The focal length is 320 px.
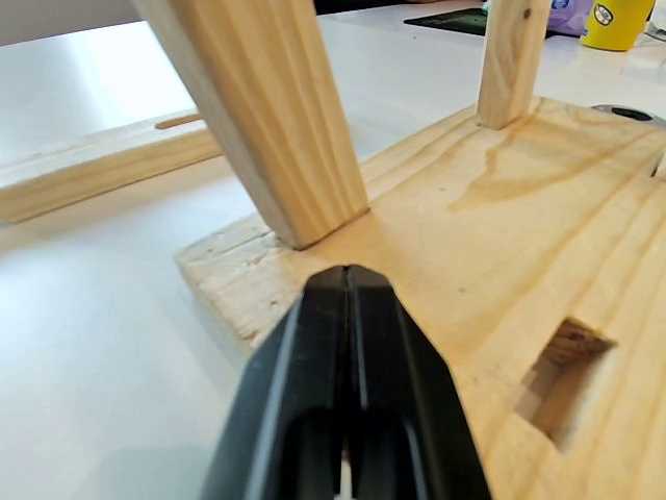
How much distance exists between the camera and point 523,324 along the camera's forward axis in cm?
9.6

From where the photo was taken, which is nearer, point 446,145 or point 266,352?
point 266,352

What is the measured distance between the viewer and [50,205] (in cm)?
18.1

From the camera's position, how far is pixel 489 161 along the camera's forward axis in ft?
0.52

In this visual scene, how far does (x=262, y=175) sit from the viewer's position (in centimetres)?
10.7

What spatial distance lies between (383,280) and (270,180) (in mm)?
53

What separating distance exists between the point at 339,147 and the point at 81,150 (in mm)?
174

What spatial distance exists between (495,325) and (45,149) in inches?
10.45

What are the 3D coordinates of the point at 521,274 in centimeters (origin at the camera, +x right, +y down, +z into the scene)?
(6.3, 0.3, 10.9)

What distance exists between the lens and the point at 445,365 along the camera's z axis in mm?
66

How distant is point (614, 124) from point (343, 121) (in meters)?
0.18

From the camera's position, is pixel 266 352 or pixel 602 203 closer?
pixel 266 352

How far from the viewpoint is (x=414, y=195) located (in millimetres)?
142

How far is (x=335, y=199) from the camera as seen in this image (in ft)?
0.41

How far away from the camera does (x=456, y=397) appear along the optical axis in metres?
0.06

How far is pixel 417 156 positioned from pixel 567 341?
0.11 meters

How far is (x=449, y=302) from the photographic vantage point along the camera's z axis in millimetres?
102

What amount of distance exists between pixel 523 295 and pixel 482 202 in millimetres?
50

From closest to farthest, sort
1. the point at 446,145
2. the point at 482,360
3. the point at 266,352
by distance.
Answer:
the point at 266,352
the point at 482,360
the point at 446,145

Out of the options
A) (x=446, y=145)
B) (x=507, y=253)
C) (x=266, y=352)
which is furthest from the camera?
(x=446, y=145)

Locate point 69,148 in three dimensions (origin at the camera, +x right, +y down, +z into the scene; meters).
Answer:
(-0.166, -0.072, 0.195)

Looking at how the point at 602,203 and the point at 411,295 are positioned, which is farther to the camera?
the point at 602,203

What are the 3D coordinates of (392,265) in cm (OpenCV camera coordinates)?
(2.0, 0.0, 11.3)
